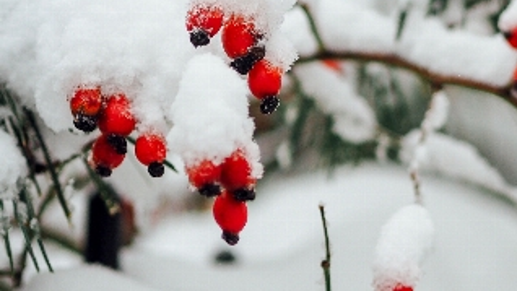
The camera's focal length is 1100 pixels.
The red fruit located at <230, 217> has a width of 0.01 m.
The maximum extent of the berry cluster located at <238, 49> is roughly 0.04 m.
A ruler laid along the hanging berry located at <241, 43> would read about 0.02 m.
The camera is separated from the hanging berry located at <241, 43> by 0.37 m.
The object referred to as the clump of snow located at <212, 114> is roughly 0.04 m long.
Lengthwise, the red fruit located at <230, 217> comes in at around 0.02 m.
